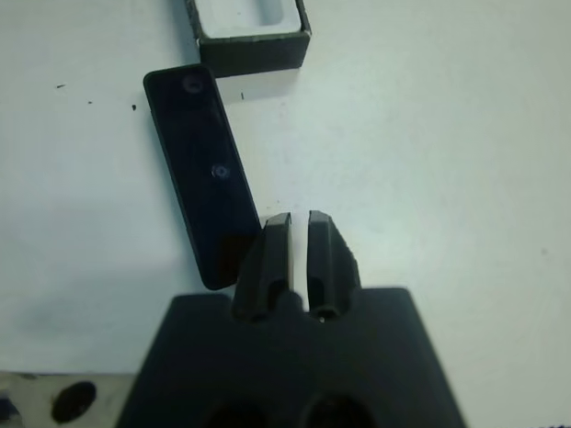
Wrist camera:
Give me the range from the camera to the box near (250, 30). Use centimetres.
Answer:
11.8 cm
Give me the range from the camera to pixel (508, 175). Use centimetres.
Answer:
15.5 cm
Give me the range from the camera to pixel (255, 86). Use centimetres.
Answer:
13.7 cm
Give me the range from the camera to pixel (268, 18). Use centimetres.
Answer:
13.4 cm
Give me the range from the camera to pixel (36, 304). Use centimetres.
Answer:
10.8 cm
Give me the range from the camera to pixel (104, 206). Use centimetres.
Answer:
11.8 cm
